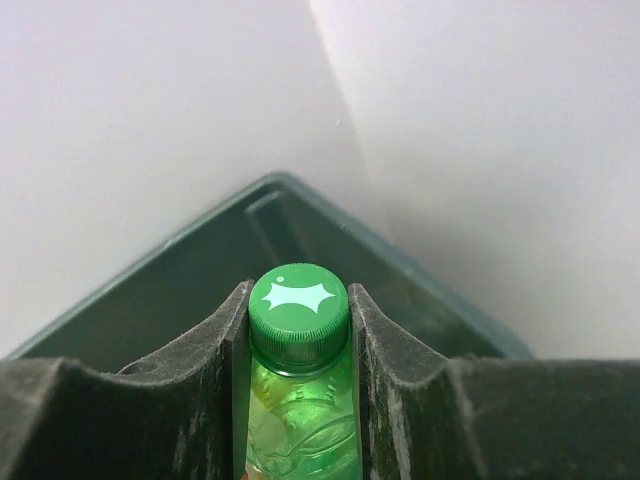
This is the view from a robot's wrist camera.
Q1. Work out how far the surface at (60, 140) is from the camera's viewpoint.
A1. Maybe 10.4in.

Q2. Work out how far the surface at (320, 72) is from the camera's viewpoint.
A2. Maybe 14.1in.

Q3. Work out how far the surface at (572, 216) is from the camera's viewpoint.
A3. Maybe 10.1in.

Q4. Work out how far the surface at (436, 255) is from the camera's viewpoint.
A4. Maybe 17.6in.

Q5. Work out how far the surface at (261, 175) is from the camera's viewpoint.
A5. Maybe 14.5in.

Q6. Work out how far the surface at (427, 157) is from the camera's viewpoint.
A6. Maybe 13.4in.

